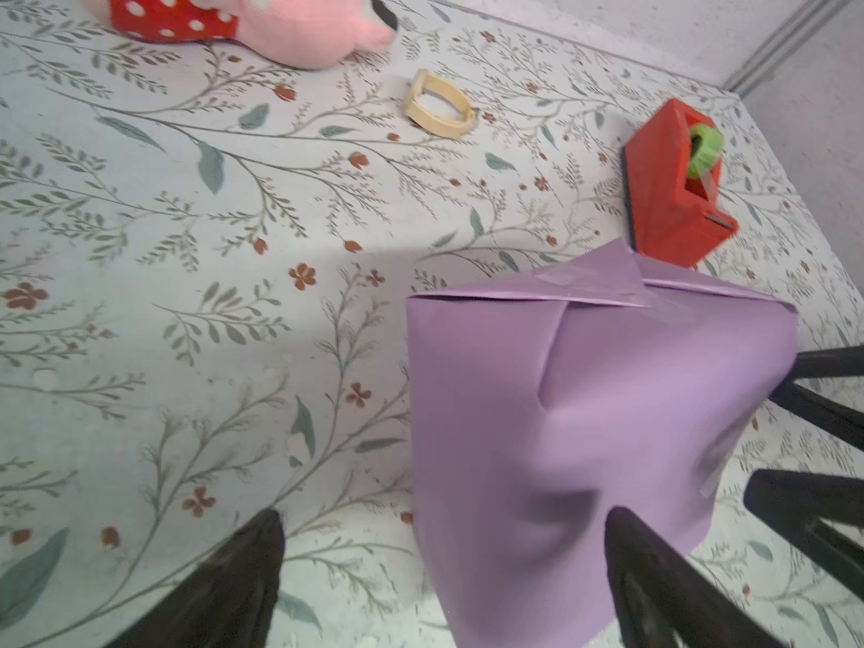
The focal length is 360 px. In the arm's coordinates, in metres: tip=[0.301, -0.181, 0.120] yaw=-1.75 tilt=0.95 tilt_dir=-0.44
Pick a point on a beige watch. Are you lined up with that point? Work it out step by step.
Beige watch: pixel (444, 127)
Going straight down, the gripper lands at: (371, 518)
Offset right in the picture ≈ 0.037 m
Offset up in the picture ≈ 0.276 m
Picture right, in the arm's axes = (cos(yaw), sin(yaw)) = (cos(-1.75), sin(-1.75)) = (-0.178, -0.984)
Picture up, in the arm's axes = (-sin(yaw), cos(yaw)) = (0.984, -0.178)
Move = offset right * picture right + offset up * picture up = 0.037 * (-0.178, -0.984) + 0.276 * (0.984, -0.178) = (0.265, -0.086) m
New position = tip + move = (0.301, -0.181) + (0.265, -0.086) = (0.566, -0.267) m
Distance to move = sqrt(0.265^2 + (-0.086)^2) = 0.279 m
Lined up (within 0.02 m)? 0.279 >= 0.02, so no
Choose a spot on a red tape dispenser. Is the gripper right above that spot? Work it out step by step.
Red tape dispenser: pixel (671, 154)
Going straight down, the gripper lands at: (371, 518)
Offset right in the picture ≈ 0.251 m
Offset up in the picture ≈ 0.282 m
Picture right, in the arm's axes = (cos(yaw), sin(yaw)) = (cos(-1.75), sin(-1.75)) = (-0.178, -0.984)
Picture up, in the arm's axes = (-sin(yaw), cos(yaw)) = (0.984, -0.178)
Move = offset right * picture right + offset up * picture up = 0.251 * (-0.178, -0.984) + 0.282 * (0.984, -0.178) = (0.233, -0.297) m
New position = tip + move = (0.301, -0.181) + (0.233, -0.297) = (0.534, -0.478) m
Distance to move = sqrt(0.233^2 + (-0.297)^2) = 0.377 m
Lined up (within 0.02 m)? 0.377 >= 0.02, so no
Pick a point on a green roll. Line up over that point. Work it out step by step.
Green roll: pixel (707, 138)
Going straight down, the gripper lands at: (371, 518)
Offset right in the picture ≈ 0.272 m
Offset up in the picture ≈ 0.287 m
Picture right, in the arm's axes = (cos(yaw), sin(yaw)) = (cos(-1.75), sin(-1.75)) = (-0.178, -0.984)
Picture up, in the arm's axes = (-sin(yaw), cos(yaw)) = (0.984, -0.178)
Move = offset right * picture right + offset up * picture up = 0.272 * (-0.178, -0.984) + 0.287 * (0.984, -0.178) = (0.234, -0.319) m
New position = tip + move = (0.301, -0.181) + (0.234, -0.319) = (0.535, -0.500) m
Distance to move = sqrt(0.234^2 + (-0.319)^2) = 0.396 m
Lined up before moving (within 0.02 m)? 0.396 >= 0.02, so no
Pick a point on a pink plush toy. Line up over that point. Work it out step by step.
Pink plush toy: pixel (300, 32)
Going straight down, the gripper lands at: (371, 518)
Offset right in the picture ≈ -0.077 m
Offset up in the picture ≈ 0.277 m
Picture right, in the arm's axes = (cos(yaw), sin(yaw)) = (cos(-1.75), sin(-1.75)) = (-0.178, -0.984)
Picture up, in the arm's axes = (-sin(yaw), cos(yaw)) = (0.984, -0.178)
Move = offset right * picture right + offset up * picture up = -0.077 * (-0.178, -0.984) + 0.277 * (0.984, -0.178) = (0.286, 0.026) m
New position = tip + move = (0.301, -0.181) + (0.286, 0.026) = (0.587, -0.155) m
Distance to move = sqrt(0.286^2 + 0.026^2) = 0.287 m
Lined up before moving (within 0.02 m)? 0.287 >= 0.02, so no
